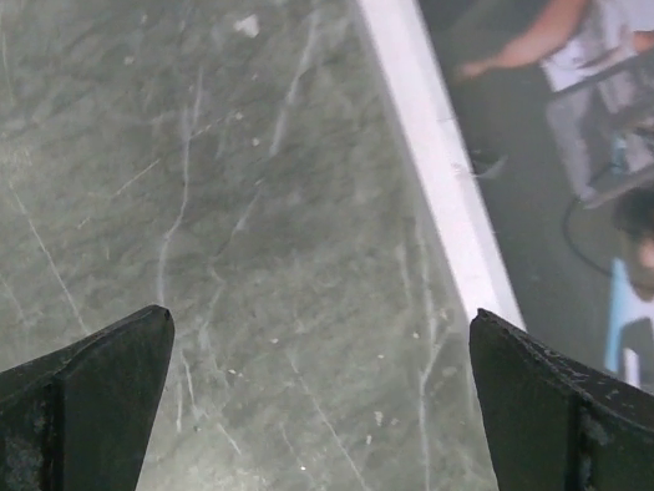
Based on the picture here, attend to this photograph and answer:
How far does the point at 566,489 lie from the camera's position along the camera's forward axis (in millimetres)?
84

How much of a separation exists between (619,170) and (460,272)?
12.5cm

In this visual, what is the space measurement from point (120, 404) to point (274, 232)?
0.579 ft

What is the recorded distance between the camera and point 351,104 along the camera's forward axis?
0.974 feet

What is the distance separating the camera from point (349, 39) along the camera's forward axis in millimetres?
298

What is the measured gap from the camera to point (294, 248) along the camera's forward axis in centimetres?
28.8

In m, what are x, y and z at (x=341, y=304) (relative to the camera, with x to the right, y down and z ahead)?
(0.008, 0.032, 0.292)

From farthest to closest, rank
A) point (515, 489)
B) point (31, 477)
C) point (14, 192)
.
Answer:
1. point (14, 192)
2. point (515, 489)
3. point (31, 477)

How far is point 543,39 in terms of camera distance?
321mm

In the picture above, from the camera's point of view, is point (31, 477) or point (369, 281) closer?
point (31, 477)

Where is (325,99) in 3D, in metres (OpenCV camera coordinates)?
(-0.001, -0.079, 0.294)

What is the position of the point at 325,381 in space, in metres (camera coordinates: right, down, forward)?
(-0.001, 0.073, 0.289)

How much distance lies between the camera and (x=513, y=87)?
317 mm

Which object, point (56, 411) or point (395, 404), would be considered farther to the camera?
point (395, 404)

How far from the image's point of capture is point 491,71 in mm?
314

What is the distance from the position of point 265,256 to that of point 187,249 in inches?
1.58

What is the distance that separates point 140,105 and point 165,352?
0.559 feet

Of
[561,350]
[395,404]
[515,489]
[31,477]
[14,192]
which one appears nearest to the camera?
[31,477]

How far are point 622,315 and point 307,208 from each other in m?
0.207

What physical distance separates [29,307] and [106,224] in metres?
0.053

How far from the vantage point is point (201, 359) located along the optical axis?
0.276 m

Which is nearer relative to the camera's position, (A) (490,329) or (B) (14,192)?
(A) (490,329)

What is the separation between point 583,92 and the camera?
326 mm
